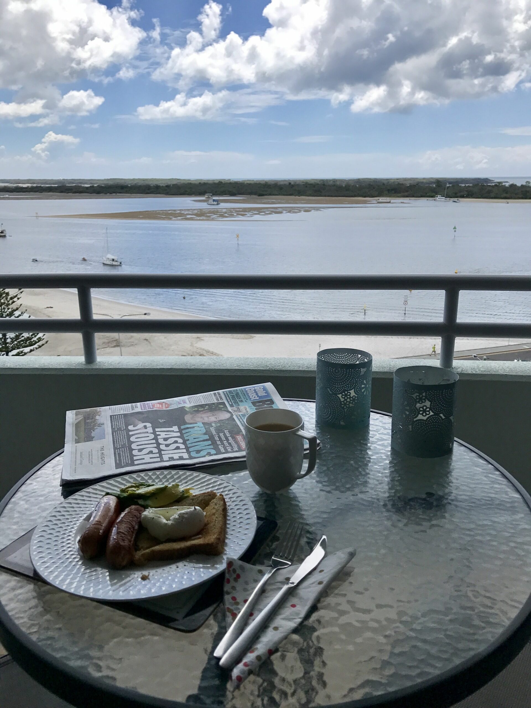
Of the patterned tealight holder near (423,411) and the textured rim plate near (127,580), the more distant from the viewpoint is the patterned tealight holder.
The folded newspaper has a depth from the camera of 1136 millimeters.
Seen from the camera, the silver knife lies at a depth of 716 millimeters.
